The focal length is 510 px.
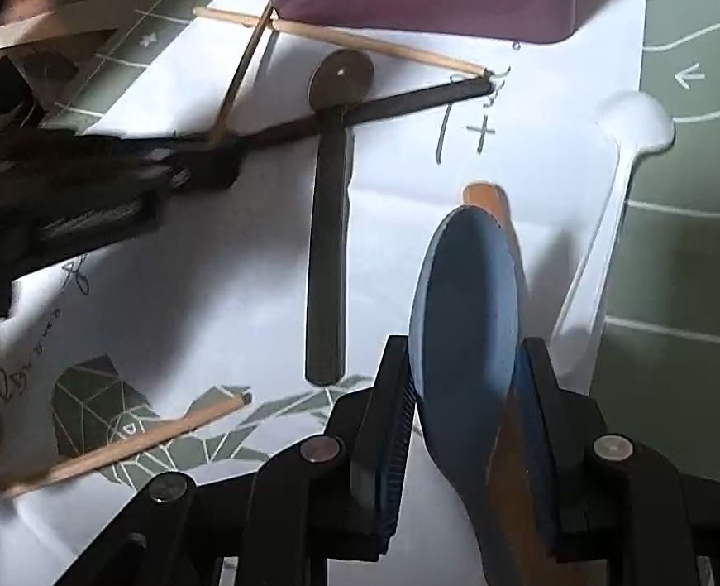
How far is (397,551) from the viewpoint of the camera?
5.32 inches

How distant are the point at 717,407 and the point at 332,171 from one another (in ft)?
0.54

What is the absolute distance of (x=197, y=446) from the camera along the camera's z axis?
0.17 m

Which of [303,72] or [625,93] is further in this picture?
[303,72]

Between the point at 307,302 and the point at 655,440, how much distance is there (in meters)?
0.12

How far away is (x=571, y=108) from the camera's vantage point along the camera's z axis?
189 millimetres

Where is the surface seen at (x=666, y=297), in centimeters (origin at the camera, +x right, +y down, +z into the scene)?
(9.7, 0.4, 14.2)

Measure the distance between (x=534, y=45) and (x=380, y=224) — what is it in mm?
121

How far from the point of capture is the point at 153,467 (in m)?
0.17

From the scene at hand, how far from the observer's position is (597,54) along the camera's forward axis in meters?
0.20

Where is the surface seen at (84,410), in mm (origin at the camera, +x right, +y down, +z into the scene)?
(-119, 52, 191)

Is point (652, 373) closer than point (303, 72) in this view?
Yes

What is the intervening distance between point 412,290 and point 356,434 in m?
0.09

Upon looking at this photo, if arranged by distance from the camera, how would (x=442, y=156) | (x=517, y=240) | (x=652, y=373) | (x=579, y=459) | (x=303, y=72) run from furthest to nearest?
(x=303, y=72), (x=442, y=156), (x=517, y=240), (x=652, y=373), (x=579, y=459)

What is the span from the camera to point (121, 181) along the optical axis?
142 millimetres

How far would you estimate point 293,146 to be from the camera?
0.22 meters

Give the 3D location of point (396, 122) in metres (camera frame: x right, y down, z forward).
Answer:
(0.014, -0.073, 0.211)

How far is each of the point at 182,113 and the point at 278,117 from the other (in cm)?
6.6

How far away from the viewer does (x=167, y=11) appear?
1.063 ft

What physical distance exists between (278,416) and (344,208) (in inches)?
3.23

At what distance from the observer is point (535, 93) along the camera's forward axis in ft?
0.65

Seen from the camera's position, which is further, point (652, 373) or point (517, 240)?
point (517, 240)

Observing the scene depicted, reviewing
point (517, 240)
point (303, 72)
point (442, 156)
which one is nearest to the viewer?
point (517, 240)
